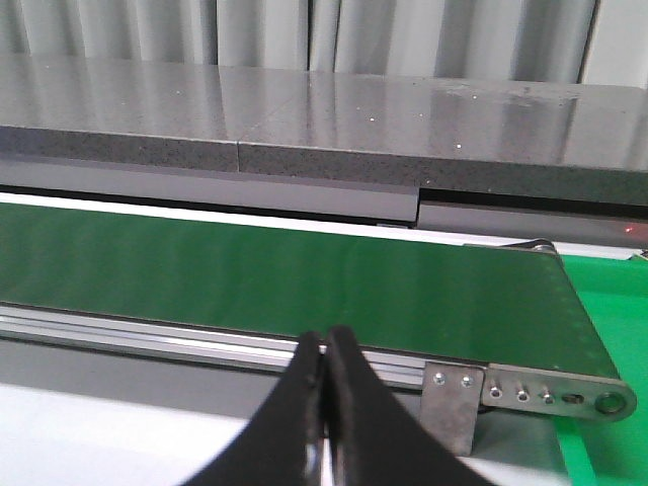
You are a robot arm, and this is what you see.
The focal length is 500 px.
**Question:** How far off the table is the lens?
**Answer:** The lens's height over the table is 266 mm.

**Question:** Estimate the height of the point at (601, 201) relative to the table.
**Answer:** The point at (601, 201) is 57 mm above the table.

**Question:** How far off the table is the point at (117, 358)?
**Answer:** Relative to the table, the height of the point at (117, 358) is 0 mm.

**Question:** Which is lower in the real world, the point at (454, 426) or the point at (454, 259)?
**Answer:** Of the point at (454, 426) and the point at (454, 259), the point at (454, 426) is lower.

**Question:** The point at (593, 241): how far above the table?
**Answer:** The point at (593, 241) is 0 mm above the table.

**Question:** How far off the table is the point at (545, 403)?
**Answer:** Relative to the table, the height of the point at (545, 403) is 54 mm.

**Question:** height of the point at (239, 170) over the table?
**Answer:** Measured up from the table, the point at (239, 170) is at 60 mm.

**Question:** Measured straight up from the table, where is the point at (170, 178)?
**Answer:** Measured up from the table, the point at (170, 178) is at 39 mm.

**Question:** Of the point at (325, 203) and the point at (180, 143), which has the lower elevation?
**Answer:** The one that's lower is the point at (325, 203).

